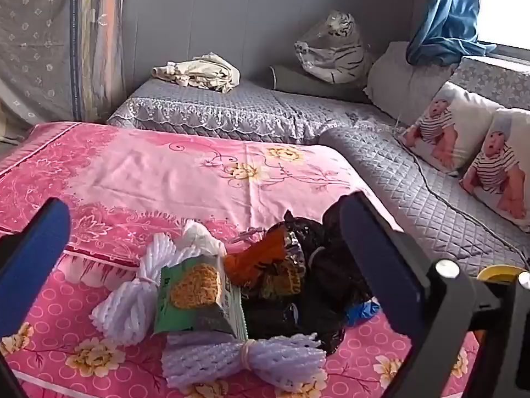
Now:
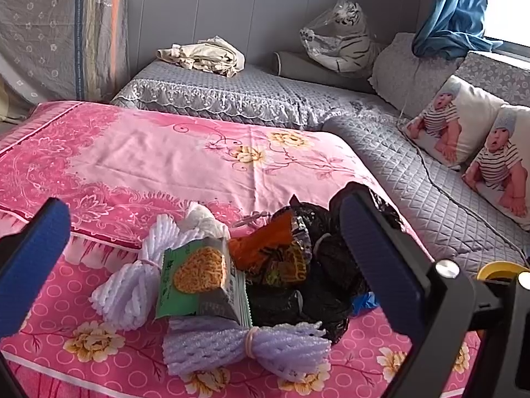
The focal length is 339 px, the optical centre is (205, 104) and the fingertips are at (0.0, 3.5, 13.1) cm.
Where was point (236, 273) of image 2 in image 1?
[231, 289]
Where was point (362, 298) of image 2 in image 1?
[358, 308]
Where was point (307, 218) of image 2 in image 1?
[301, 233]
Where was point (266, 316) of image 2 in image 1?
[262, 329]
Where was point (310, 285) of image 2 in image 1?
[304, 297]
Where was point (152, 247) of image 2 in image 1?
[149, 265]
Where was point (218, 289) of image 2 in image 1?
[213, 304]
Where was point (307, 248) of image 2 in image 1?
[300, 262]
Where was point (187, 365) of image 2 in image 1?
[185, 377]
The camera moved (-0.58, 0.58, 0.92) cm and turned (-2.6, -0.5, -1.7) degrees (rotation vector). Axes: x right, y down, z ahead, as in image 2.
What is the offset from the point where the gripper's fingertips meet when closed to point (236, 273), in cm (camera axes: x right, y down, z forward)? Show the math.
In image 1: (231, 289)
Lens distortion: too large to triangulate
Estimated depth ≈ 25.9 cm
Right of the camera ≈ 2.6 cm
Down from the camera ≈ 14.2 cm
From the fingertips = (right, down, depth) − fingertips = (2.6, 14.2, 25.9) − (0.0, 3.5, 13.1) = (2.6, 10.7, 12.8) cm
If I closed now, would that point be between the fingertips? no
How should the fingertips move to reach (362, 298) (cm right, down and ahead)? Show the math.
In image 1: (358, 308)
Lens distortion: too large to triangulate
Estimated depth ≈ 26.7 cm
Right of the camera ≈ 15.5 cm
Down from the camera ≈ 19.1 cm
From the fingertips = (right, down, depth) − fingertips = (15.5, 19.1, 26.7) − (0.0, 3.5, 13.1) = (15.5, 15.6, 13.6) cm
If I closed now, would that point be between the fingertips? no
